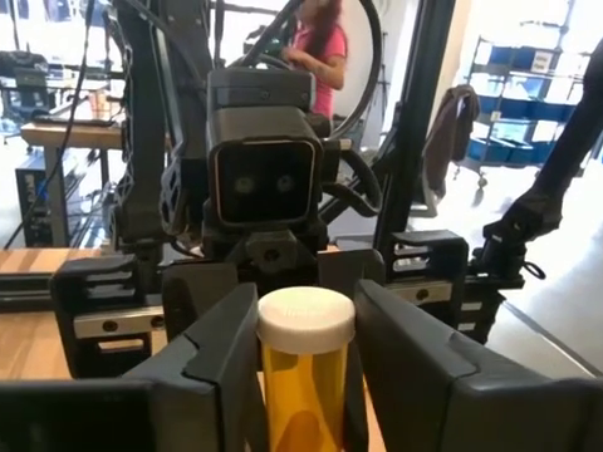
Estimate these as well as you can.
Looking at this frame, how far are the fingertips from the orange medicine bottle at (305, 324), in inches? About 0.6 in from the orange medicine bottle at (305, 324).
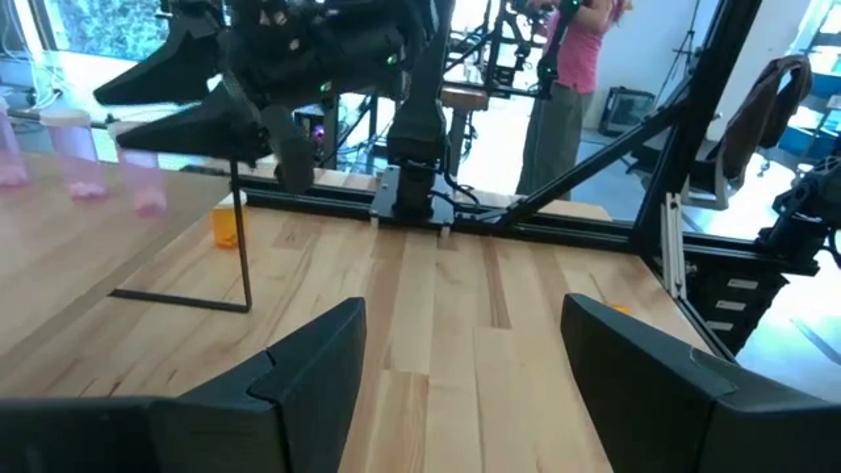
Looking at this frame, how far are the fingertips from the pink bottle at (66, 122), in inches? About 12.4 in from the pink bottle at (66, 122).
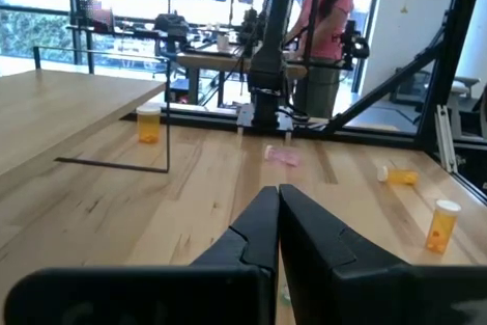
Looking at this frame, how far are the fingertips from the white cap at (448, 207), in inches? About 14.1 in from the white cap at (448, 207).
